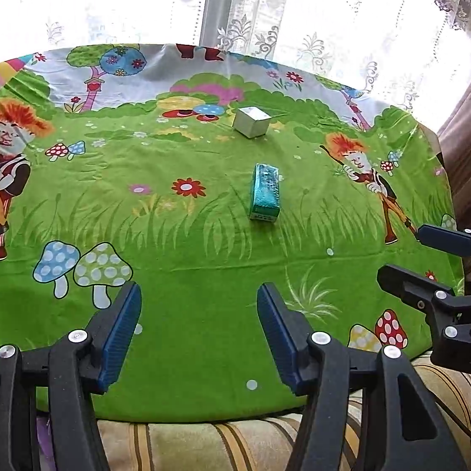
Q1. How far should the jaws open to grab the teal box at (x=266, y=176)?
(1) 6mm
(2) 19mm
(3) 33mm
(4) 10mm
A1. 3

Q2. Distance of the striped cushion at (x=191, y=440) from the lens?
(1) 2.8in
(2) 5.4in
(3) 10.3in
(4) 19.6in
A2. 2

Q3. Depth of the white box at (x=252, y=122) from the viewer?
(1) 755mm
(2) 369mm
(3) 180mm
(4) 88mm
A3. 2

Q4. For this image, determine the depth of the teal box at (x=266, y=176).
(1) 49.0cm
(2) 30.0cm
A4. 2

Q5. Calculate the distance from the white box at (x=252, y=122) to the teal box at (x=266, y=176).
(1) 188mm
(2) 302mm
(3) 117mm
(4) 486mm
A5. 3

